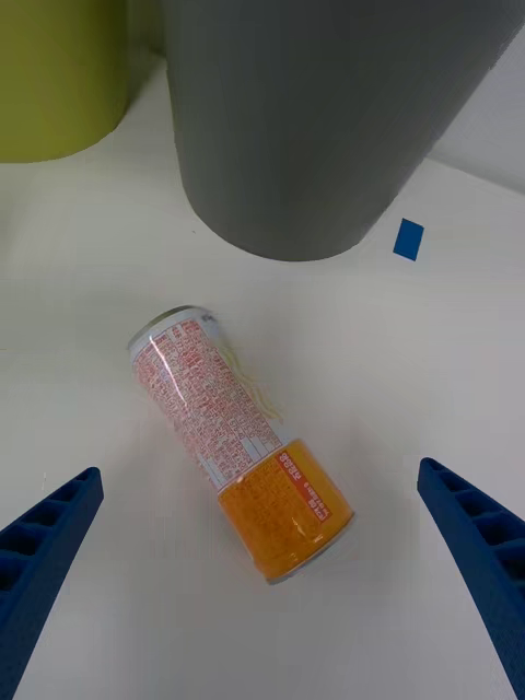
From the lens, point (438, 400) is about 0.277 meters away.
The z-distance from the camera to point (311, 534) is 0.179 meters.
The segment joining point (30, 168) and point (41, 143) has a length of 0.020 meters.
Point (30, 168) sits 0.300 meters from the camera.
Looking at point (275, 173) and point (63, 632), the one further back is point (275, 173).
The segment joining point (438, 400) and point (294, 268) has a length of 0.130 meters.
The distance between the lens and point (294, 268) is 0.302 meters.
